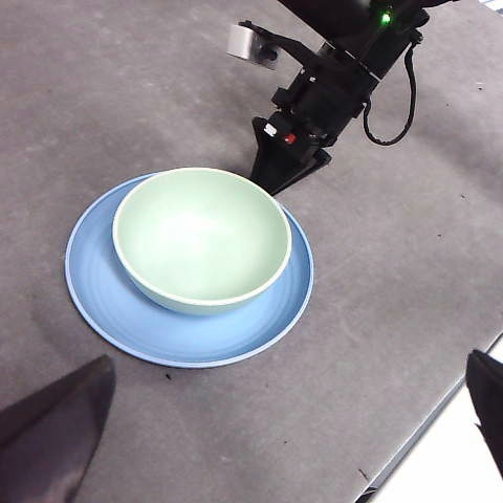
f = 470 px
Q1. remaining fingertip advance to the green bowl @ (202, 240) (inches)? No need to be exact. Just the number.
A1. 12

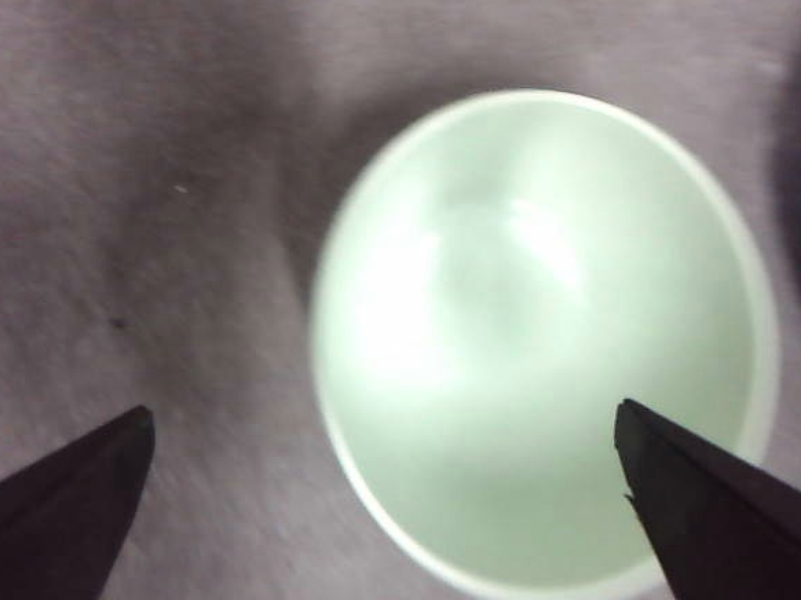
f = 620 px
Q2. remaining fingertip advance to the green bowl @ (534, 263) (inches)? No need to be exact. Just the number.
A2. 4

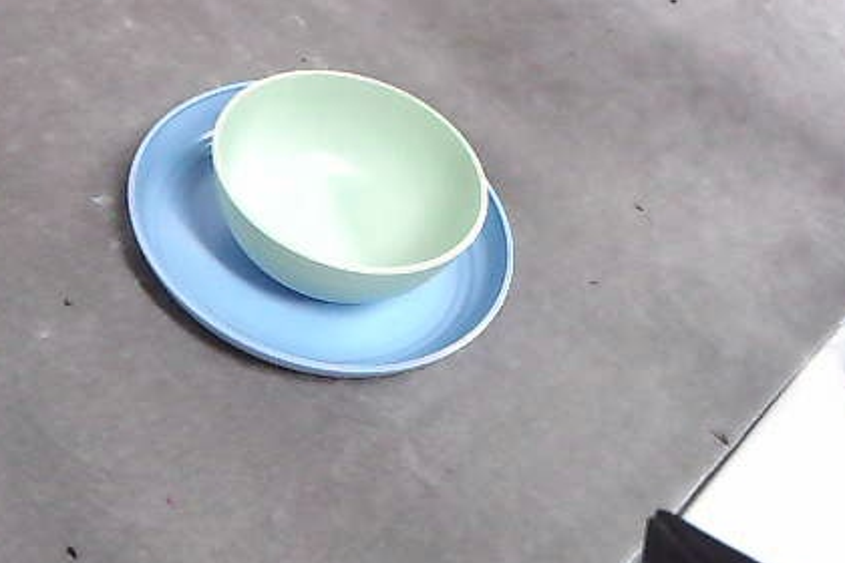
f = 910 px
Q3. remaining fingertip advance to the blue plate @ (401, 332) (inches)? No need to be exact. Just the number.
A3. 12

